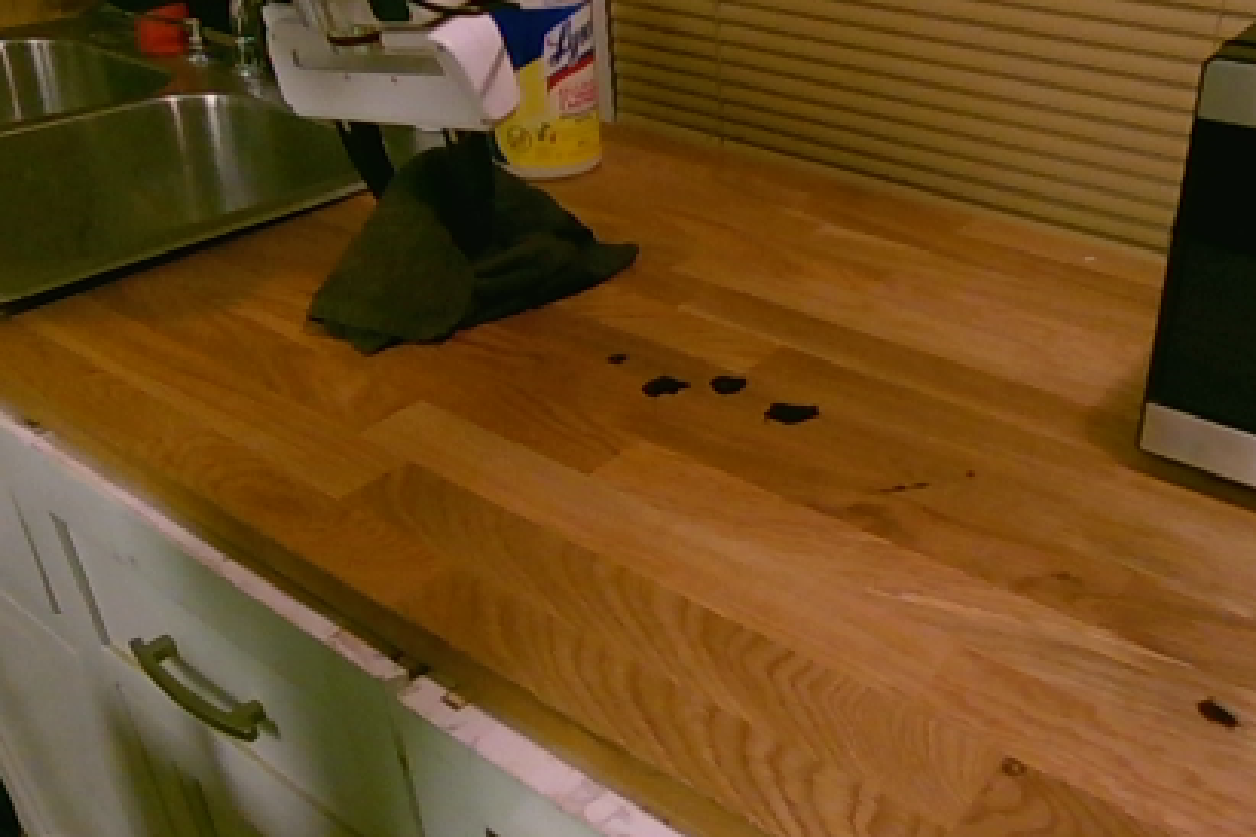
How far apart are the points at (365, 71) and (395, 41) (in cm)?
5.9
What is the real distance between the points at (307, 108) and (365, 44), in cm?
10.9
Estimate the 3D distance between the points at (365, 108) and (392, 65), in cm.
5.0
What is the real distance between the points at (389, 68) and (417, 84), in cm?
2.5
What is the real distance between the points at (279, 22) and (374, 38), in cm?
9.3
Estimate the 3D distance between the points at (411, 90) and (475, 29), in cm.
6.9
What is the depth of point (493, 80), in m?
0.799
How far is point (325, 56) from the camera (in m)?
0.845
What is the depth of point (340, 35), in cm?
80.1
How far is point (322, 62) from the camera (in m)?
0.850
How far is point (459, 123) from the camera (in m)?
0.818
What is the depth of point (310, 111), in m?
0.885
